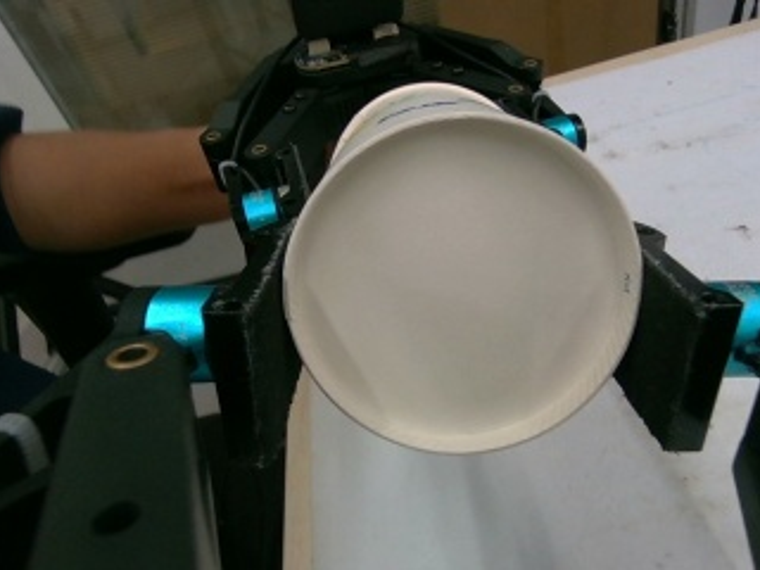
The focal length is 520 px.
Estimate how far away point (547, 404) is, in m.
0.086
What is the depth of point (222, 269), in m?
1.577
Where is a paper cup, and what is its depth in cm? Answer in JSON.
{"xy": [461, 271], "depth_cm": 8.1}
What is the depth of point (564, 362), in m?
0.085
